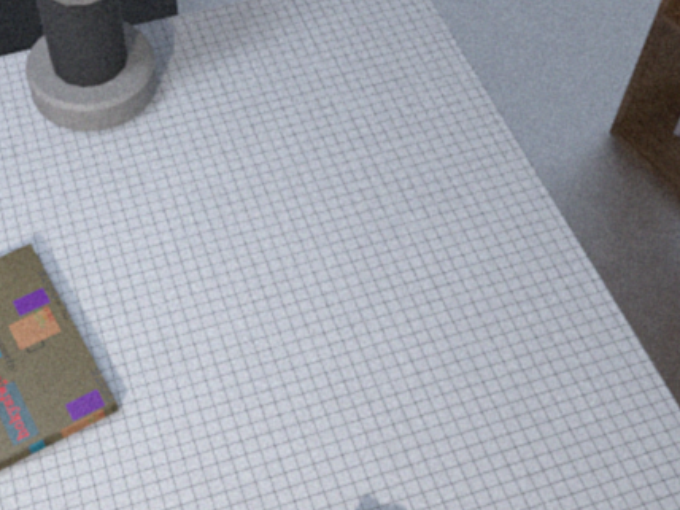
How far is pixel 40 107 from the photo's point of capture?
3.009 feet

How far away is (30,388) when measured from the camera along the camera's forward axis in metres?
0.770

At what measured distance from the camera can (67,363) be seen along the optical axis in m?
0.783

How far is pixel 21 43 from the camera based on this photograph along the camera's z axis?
1.767m

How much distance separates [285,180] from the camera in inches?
35.64

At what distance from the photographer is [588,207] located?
179.8 cm

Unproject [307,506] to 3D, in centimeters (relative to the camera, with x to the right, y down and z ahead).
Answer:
(-2.3, 17.4, 74.8)

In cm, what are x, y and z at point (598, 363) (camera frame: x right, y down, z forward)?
(19.3, 8.1, 82.4)

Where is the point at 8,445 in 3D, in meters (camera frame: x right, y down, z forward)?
(-0.235, 0.136, 0.744)

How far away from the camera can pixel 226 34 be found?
39.33 inches

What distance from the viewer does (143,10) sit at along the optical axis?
71.20 inches

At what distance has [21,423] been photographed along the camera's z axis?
75.4 centimetres
